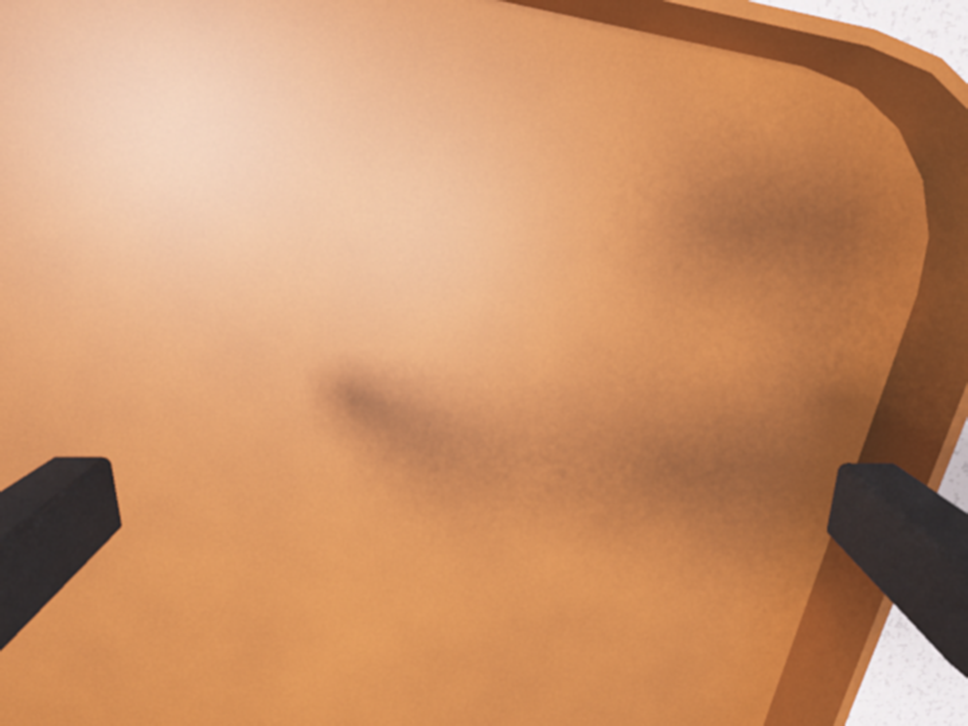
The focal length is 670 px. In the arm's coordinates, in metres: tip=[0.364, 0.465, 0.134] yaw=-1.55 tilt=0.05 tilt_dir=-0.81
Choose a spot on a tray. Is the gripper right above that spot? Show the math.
Tray: pixel (471, 352)
Going straight down, the gripper lands at: (467, 370)
Error right in the image: about 0.001 m
Error up in the image: about 0.005 m
Image right, in the arm's axes = (cos(yaw), sin(yaw)) = (cos(-1.55), sin(-1.55)) = (0.021, -1.000)
Image up, in the arm's axes = (-sin(yaw), cos(yaw)) = (1.000, 0.021)
Move = error right * image right + error up * image up = 0.001 * (0.021, -1.000) + 0.005 * (1.000, 0.021) = (0.005, -0.001) m
Target = tip + move = (0.364, 0.465) + (0.005, -0.001) = (0.369, 0.464) m
Length of the move = sqrt(0.005^2 + (-0.001)^2) = 0.005 m
Lined up (within 0.02 m)? 0.005 < 0.02, so yes
